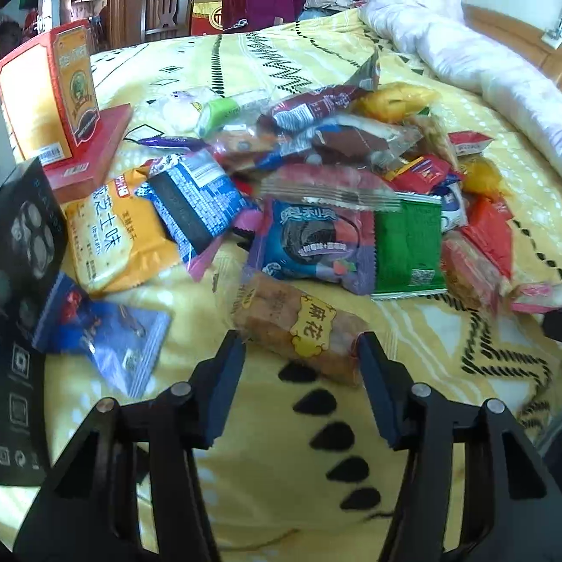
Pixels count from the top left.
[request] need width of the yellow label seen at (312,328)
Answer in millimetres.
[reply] Around 16mm
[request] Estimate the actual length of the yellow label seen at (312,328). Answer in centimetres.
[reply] Around 2.7cm
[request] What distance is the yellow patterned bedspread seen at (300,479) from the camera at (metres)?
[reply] Around 0.099m
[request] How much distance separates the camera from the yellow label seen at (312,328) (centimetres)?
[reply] Around 11.7cm
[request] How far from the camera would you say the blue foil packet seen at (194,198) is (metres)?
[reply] Around 0.159m
